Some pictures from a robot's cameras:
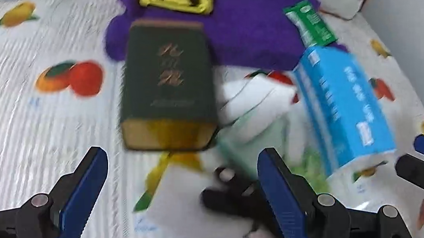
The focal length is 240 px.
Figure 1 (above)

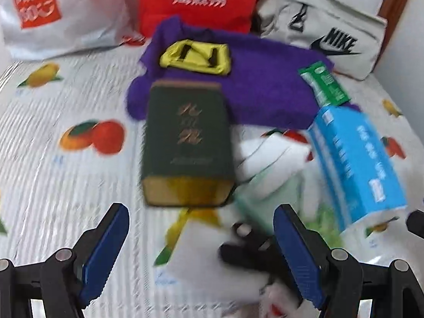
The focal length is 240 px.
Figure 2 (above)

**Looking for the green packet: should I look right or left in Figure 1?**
Right.

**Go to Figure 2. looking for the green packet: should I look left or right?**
Right.

